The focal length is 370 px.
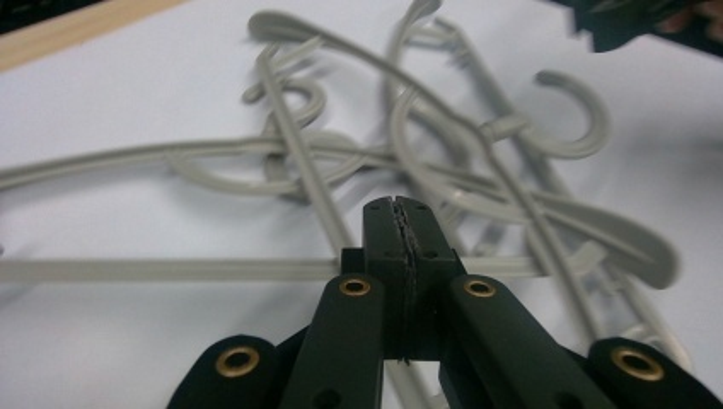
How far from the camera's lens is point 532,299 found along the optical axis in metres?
0.204

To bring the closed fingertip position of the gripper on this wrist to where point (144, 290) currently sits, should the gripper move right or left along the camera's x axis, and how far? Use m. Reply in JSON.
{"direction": "left", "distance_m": 0.121}

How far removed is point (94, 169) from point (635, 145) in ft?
1.281

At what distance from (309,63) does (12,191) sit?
22.3 centimetres

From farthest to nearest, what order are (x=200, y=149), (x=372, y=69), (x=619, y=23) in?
(x=372, y=69) > (x=200, y=149) > (x=619, y=23)

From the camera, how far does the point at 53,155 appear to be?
0.775ft

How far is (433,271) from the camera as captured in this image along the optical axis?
0.270 ft

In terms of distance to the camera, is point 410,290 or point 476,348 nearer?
point 476,348

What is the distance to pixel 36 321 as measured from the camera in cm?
17.4

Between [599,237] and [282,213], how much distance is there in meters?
0.175

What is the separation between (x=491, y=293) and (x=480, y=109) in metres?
0.258

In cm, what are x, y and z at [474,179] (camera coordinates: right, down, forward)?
(6.9, -1.5, 22.7)

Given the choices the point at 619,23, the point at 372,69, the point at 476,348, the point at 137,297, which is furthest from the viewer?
the point at 372,69

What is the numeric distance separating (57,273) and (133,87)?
0.518 ft

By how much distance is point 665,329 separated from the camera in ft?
0.621

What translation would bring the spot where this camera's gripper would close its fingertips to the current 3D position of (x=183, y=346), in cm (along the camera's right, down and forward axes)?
(-9.4, 6.0, 6.0)

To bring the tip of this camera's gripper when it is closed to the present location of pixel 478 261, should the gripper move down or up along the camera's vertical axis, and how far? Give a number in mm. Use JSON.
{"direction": "down", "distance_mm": 21}

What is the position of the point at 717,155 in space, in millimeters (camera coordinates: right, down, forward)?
(282, -39, 292)

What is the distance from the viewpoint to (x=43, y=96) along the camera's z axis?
269mm

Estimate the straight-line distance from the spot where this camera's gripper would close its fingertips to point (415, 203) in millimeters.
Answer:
20

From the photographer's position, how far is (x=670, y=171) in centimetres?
27.7

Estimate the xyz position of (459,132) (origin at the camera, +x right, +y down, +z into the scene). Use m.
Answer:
(0.071, -0.053, 0.270)

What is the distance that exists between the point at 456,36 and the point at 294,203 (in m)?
0.240

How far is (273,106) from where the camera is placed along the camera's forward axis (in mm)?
270

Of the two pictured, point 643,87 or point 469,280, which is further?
point 643,87

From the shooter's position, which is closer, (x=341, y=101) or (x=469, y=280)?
(x=469, y=280)

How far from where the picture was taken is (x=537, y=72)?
1.121ft
